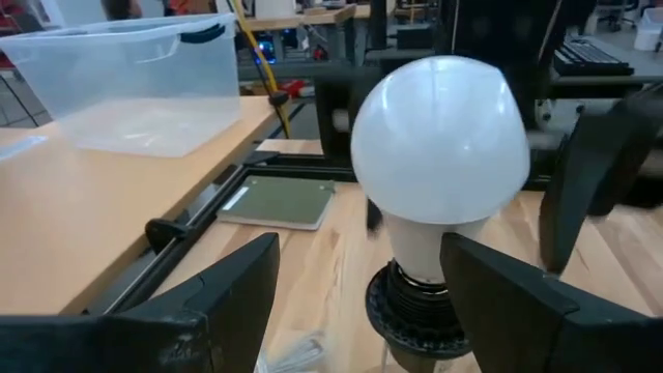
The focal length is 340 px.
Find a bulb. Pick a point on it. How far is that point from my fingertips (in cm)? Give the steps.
Where the fingertips would meet: at (365, 248), depth ~ 11.0 cm
Bulb: at (440, 149), depth ~ 9.9 cm
Ahead = object depth - fingertip depth = 9.9 - 11.0 = -1.1 cm
Right of the fingertips ~ 2.1 cm
Down from the fingertips ~ -3.1 cm
Straight-line distance = sqrt(ahead**2 + right**2 + down**2) = sqrt((-1.1)**2 + 2.1**2 + (-3.1)**2) = 3.9 cm
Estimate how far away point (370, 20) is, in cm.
95.2
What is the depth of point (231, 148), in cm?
76.4
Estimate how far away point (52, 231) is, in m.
0.54
